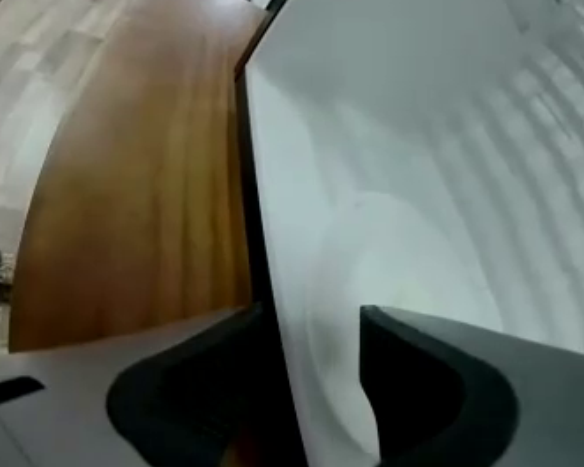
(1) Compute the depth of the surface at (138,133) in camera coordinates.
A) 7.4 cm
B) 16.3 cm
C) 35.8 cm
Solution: B)
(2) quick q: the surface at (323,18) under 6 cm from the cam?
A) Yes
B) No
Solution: B)
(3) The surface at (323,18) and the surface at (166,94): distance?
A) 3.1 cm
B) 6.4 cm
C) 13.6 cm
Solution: C)
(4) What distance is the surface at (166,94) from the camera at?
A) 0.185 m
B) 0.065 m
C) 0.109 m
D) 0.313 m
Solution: A)
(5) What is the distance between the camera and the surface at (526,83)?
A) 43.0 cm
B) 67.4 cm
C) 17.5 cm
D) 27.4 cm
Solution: C)
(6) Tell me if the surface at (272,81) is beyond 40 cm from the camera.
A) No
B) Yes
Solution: A)
